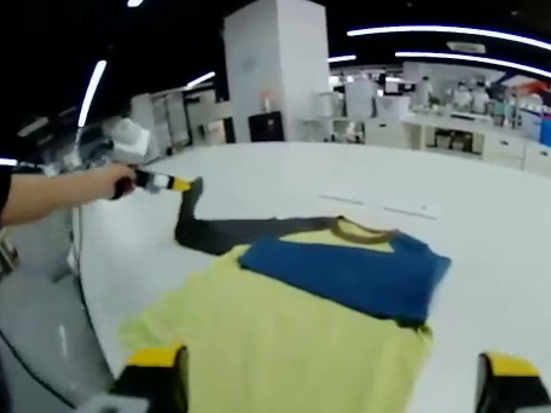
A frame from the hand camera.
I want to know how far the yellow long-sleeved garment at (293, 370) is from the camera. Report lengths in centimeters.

21.8

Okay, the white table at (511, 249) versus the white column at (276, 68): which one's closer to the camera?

white table

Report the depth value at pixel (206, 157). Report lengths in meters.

1.435

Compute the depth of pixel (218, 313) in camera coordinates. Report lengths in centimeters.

31.3

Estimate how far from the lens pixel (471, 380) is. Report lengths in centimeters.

14.2

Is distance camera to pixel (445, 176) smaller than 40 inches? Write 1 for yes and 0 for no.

1

